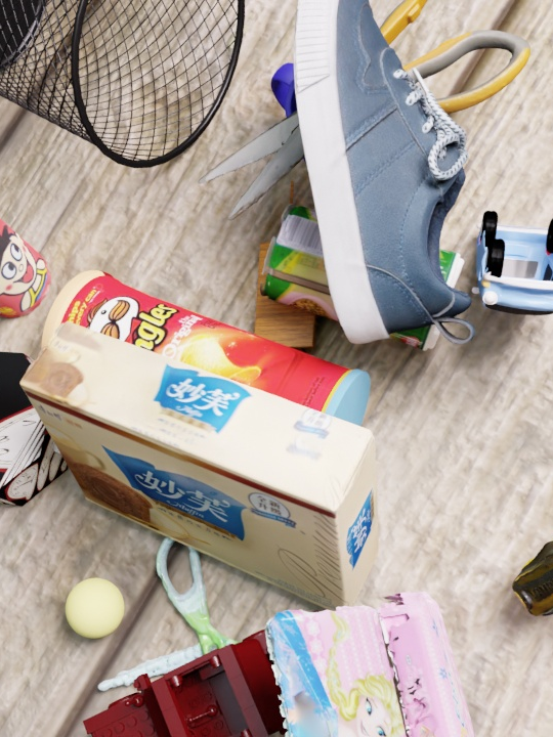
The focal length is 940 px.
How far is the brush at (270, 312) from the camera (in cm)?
68.4
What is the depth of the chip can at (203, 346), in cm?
64.4
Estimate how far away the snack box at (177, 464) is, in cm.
58.2
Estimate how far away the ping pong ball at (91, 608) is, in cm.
64.1
